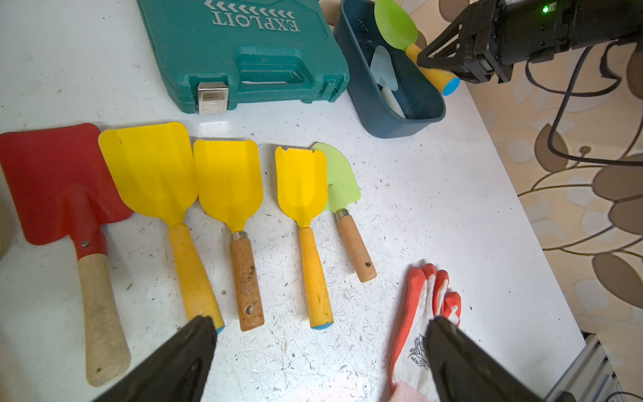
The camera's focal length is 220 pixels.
In gripper coordinates, the offset from the fingertips to the red shovel is two hundred twenty-nine millimetres to the left, twenty millimetres up and one hundred twenty-one millimetres forward.
